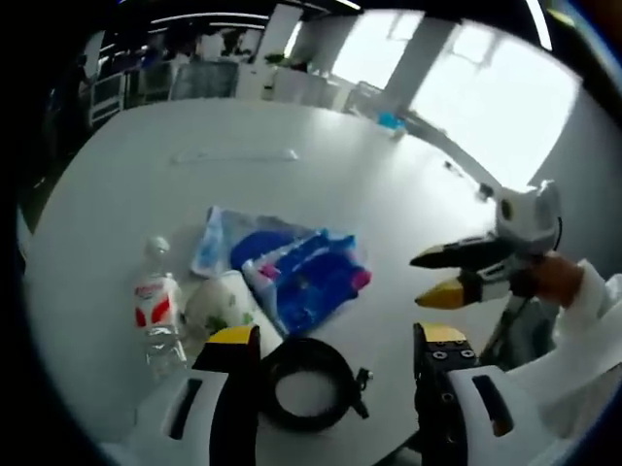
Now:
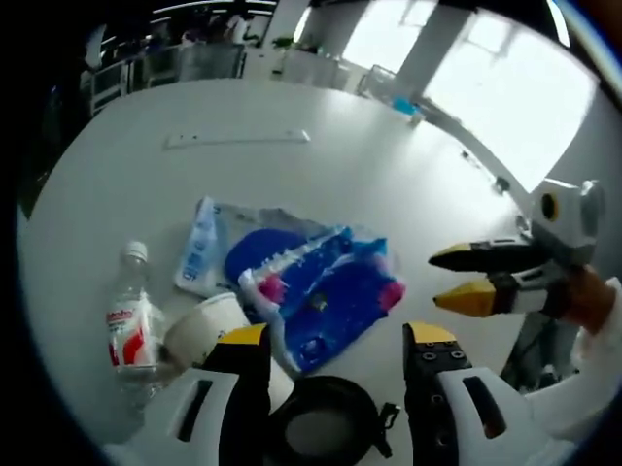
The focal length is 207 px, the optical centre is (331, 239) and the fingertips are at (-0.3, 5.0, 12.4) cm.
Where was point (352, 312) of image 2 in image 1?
[328, 291]
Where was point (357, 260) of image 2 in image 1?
[330, 252]
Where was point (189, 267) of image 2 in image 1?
[202, 258]
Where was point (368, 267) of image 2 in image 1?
[340, 257]
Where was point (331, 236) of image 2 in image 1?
[313, 236]
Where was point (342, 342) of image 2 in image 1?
[321, 314]
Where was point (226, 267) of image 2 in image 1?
[232, 258]
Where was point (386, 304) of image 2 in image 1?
[356, 286]
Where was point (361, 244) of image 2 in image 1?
[335, 240]
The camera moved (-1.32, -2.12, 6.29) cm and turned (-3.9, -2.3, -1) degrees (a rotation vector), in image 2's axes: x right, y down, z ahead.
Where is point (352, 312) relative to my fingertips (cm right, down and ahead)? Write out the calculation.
In image 1: (328, 291)
Lens distortion: small
Corrected for the turn = (328, 291) rotated by (3.9, 2.3, 1) degrees = (336, 276)
Shift in y = 276 − 312 = -36 px
Pixels from centre = 276 − 239 = 37 px
Depth = (focal length × move down − pixels from centre × move ahead) / shift = (207 × (-2.12) − 37 × 6.29) / (-36) = (-438.84 − 232.73) / (-36) = -671.57 / (-36) = 18.7 cm
Right of the camera ≈ 2.0 cm
Down from the camera ≈ 6.9 cm
From the fingertips = (right, down, depth) − fingertips = (2.0, 6.9, 18.7) − (-0.3, 5.0, 12.4) = (2.3, 1.9, 6.3) cm
Would closing now pinch that exact spot? no
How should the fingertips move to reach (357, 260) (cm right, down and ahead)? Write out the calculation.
In image 1: (330, 252)
Lens distortion: small
Corrected for the turn = (330, 252) rotated by (3.9, 2.3, 1) degrees = (338, 238)
Shift in y = 238 − 260 = -22 px
Pixels from centre = 238 − 239 = -1 px
Depth = (focal length × move down − pixels from centre × move ahead) / shift = (207 × (-2.12) − (-1) × 6.29) / (-22) = (-438.84 − (-6.29)) / (-22) = -432.55 / (-22) = 19.7 cm
Right of the camera = (x − centre x) × depth / focal length = (357 − 331) × 19.7 / 207 = 2.5 cm
Down from the camera = (y − centre y) × depth / focal length = (260 − 239) × 19.7 / 207 = 2.0 cm
From the fingertips = (right, down, depth) − fingertips = (2.5, 2.0, 19.7) − (-0.3, 5.0, 12.4) = (2.8, -3.0, 7.3) cm
Would closing now pinch that exact spot? no
